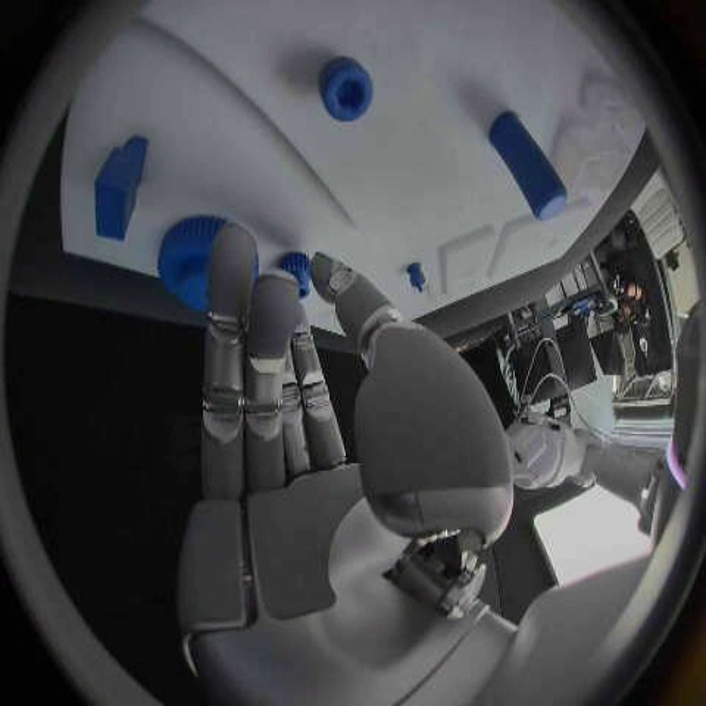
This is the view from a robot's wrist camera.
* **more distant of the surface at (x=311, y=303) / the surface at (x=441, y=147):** the surface at (x=311, y=303)
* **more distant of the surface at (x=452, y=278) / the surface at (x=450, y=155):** the surface at (x=452, y=278)
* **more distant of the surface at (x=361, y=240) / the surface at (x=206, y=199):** the surface at (x=361, y=240)
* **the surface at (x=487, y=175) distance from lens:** 7.7 cm
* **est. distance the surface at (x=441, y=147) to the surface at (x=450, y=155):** 0.7 cm
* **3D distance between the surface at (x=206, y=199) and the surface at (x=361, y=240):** 9.4 cm
